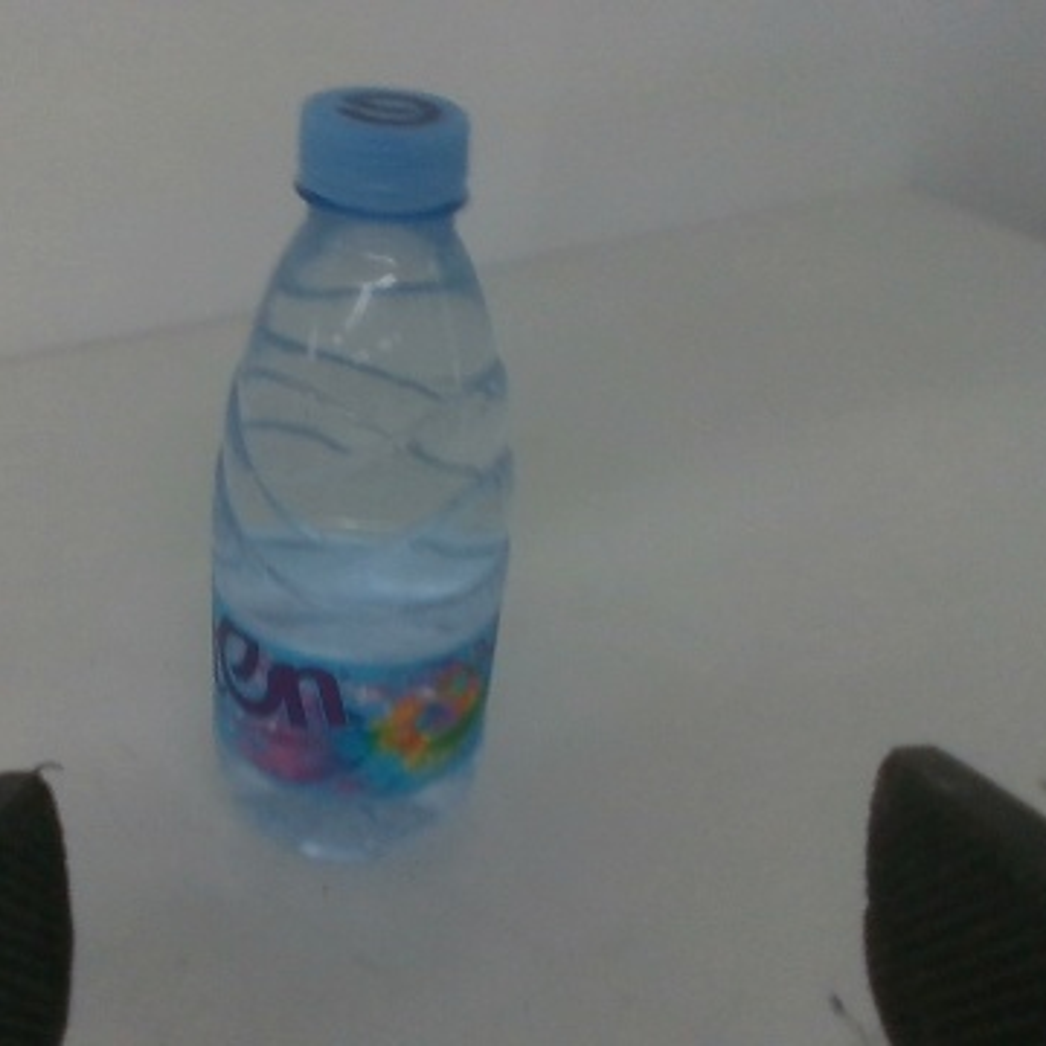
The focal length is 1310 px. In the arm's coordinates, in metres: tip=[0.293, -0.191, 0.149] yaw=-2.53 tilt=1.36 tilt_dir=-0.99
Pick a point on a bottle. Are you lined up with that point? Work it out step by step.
Bottle: at (367, 460)
Spot straight below the gripper: below the picture
Offset right in the picture: about -0.007 m
Offset up in the picture: about 0.131 m
Picture right, in the arm's axes = (cos(yaw), sin(yaw)) = (cos(-2.53), sin(-2.53)) = (-0.819, -0.574)
Picture up, in the arm's axes = (-sin(yaw), cos(yaw)) = (0.574, -0.819)
Move = offset right * picture right + offset up * picture up = -0.007 * (-0.819, -0.574) + 0.131 * (0.574, -0.819) = (0.081, -0.103) m
Goal = tip + move = (0.293, -0.191) + (0.081, -0.103) = (0.374, -0.294) m
Distance to move = sqrt(0.081^2 + (-0.103)^2) = 0.131 m
Lined up (within 0.02 m)? 0.131 >= 0.02, so no
